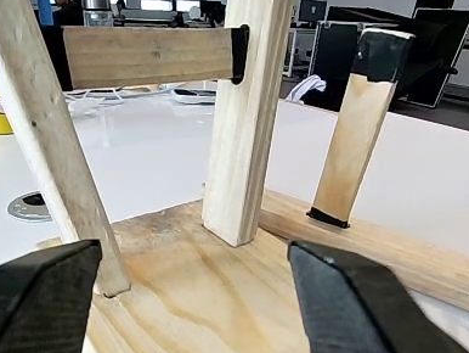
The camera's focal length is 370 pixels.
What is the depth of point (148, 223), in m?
0.246
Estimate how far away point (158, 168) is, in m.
0.404
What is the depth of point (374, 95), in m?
0.214
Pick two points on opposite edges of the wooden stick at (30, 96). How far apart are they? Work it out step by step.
Actual size ≈ 2.2 cm
Endpoints: (4, 107), (59, 85)
Apparent size = √((59 − 4)² + (107 − 85)²) = 59 px
